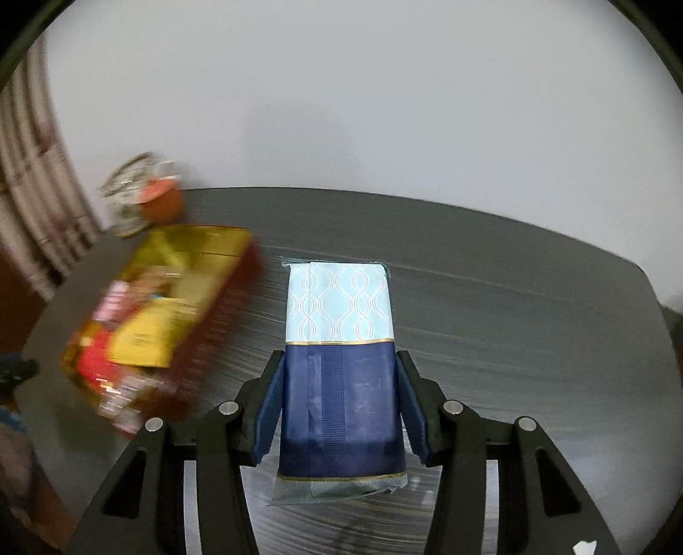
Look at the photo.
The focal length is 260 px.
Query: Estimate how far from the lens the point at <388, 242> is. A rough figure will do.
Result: approx. 31 cm
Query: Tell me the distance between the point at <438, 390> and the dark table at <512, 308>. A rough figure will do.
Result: approx. 21 cm
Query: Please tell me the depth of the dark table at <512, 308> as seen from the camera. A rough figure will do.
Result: approx. 24 cm
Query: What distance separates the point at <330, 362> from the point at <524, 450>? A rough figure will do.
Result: approx. 8 cm
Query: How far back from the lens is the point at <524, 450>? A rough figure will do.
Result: approx. 5 cm
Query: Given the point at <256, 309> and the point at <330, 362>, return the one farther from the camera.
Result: the point at <256, 309>
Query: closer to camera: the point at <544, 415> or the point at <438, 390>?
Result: the point at <438, 390>
